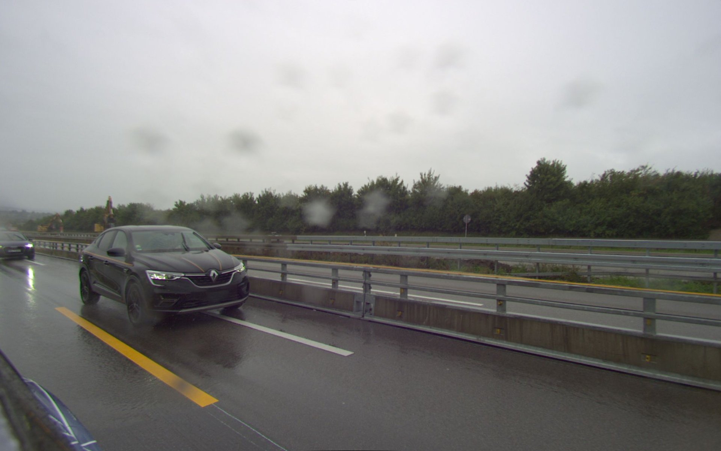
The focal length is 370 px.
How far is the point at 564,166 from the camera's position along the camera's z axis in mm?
35636

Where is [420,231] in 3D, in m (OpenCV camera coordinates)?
(7.57, 0.81, 43.63)

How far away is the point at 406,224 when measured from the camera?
45197 mm

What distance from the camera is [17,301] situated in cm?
774

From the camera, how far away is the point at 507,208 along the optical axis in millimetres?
37189

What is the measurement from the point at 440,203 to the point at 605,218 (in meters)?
16.5

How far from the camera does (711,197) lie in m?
27.0

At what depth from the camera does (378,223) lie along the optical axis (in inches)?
1895

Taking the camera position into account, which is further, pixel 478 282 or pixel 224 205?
pixel 224 205

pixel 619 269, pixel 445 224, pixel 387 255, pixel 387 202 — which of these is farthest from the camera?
pixel 387 202

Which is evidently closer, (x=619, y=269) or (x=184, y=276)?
(x=184, y=276)

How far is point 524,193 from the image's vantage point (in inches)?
1449

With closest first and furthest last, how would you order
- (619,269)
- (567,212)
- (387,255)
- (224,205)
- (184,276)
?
(184,276) → (619,269) → (387,255) → (567,212) → (224,205)

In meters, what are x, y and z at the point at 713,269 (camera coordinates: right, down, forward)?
(8.27, 1.01, 8.64)

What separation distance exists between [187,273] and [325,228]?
46517 mm

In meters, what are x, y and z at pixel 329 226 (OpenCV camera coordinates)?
(-3.55, 0.29, 52.93)

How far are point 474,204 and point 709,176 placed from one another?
18681 millimetres

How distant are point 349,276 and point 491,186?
126 feet

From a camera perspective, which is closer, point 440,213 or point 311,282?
point 311,282

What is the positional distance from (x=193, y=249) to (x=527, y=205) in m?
35.0

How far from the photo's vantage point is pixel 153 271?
20.5 feet

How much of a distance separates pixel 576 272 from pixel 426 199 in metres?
33.7

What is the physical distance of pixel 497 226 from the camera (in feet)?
121
